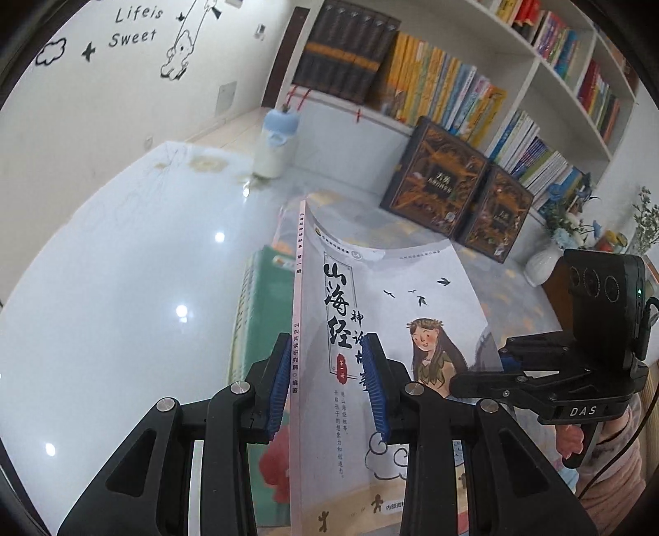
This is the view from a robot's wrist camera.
Of the spot at (375, 304) and the spot at (503, 303), the one farther from the camera is the spot at (503, 303).
Of the spot at (386, 470) and the spot at (442, 398), the one farther from the camera is the spot at (386, 470).
Of the spot at (444, 305) and the spot at (354, 213), the one farther from the camera is the spot at (354, 213).
